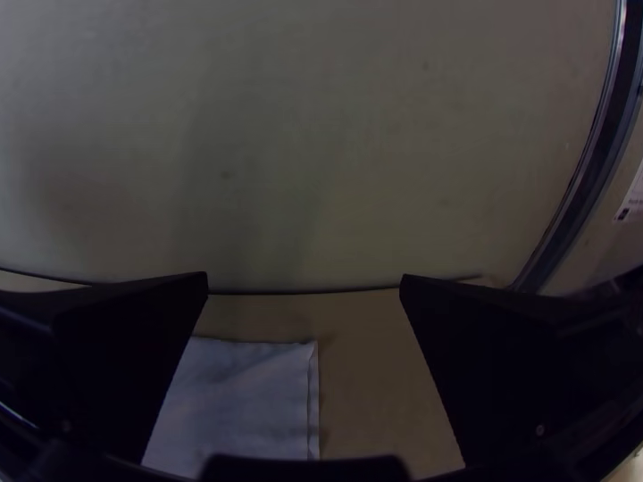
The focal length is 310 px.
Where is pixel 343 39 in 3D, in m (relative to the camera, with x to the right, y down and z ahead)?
(0.021, -0.169, 0.219)

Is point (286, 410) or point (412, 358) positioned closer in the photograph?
point (286, 410)

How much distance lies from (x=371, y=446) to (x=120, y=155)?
0.423m

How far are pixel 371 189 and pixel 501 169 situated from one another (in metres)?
0.171

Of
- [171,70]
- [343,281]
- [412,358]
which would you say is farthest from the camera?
[343,281]

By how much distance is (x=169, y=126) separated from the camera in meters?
0.260

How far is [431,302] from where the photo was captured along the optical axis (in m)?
0.088

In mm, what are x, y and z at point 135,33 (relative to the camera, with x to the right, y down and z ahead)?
(-166, -180, 188)

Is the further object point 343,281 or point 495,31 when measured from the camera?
point 343,281

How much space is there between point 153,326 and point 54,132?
0.343m

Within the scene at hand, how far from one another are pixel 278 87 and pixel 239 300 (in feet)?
0.942

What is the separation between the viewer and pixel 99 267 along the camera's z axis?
1.299 ft

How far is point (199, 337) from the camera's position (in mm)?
364

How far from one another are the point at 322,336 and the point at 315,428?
12.3 centimetres

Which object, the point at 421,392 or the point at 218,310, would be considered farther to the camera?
the point at 218,310

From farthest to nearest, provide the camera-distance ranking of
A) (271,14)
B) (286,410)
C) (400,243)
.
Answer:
(400,243) > (286,410) > (271,14)

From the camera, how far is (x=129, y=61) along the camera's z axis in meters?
0.206

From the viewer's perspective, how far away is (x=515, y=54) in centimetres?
22.5

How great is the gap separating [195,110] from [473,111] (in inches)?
11.09

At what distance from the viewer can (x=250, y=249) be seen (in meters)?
0.384

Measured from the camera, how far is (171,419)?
280 millimetres

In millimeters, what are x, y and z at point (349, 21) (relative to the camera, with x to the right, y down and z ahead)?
(26, -181, 208)

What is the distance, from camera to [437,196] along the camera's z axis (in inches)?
13.72
